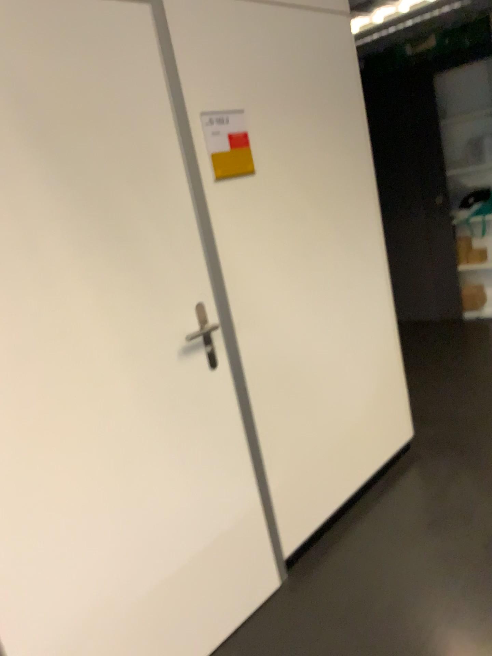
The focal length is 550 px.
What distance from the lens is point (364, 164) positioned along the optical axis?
2537 millimetres

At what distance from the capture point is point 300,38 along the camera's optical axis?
218 cm

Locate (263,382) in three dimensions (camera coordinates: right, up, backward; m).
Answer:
(0.06, -0.21, -2.04)

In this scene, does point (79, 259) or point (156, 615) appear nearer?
point (79, 259)

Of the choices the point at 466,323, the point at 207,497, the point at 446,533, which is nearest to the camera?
the point at 207,497

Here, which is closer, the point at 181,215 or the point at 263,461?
the point at 181,215

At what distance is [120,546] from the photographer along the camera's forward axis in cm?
160

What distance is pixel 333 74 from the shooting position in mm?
2352

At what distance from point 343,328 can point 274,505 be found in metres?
0.81

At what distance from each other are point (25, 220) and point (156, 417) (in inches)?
26.9

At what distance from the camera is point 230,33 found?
1.91 meters

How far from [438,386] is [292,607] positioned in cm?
200

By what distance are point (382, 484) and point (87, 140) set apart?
6.50ft

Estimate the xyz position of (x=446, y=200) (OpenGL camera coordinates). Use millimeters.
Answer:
(1646, 1044, -4578)

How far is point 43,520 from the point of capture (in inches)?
56.1

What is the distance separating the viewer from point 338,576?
2076 millimetres

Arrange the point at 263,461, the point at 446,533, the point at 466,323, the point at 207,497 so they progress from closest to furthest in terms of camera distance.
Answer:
1. the point at 207,497
2. the point at 263,461
3. the point at 446,533
4. the point at 466,323

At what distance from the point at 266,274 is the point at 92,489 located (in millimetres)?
964

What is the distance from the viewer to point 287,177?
2.13 meters

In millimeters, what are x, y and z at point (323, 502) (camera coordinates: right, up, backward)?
(318, -738, -2318)

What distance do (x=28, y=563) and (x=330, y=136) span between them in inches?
75.7

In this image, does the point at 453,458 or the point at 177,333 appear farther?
the point at 453,458

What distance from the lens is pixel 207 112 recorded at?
71.9 inches
